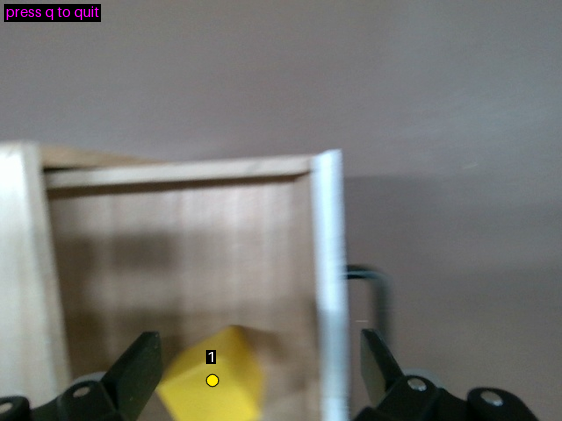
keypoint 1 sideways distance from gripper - left by 2.7 cm
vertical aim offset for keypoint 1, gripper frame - down by 3.4 cm
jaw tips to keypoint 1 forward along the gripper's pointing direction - 1.6 cm
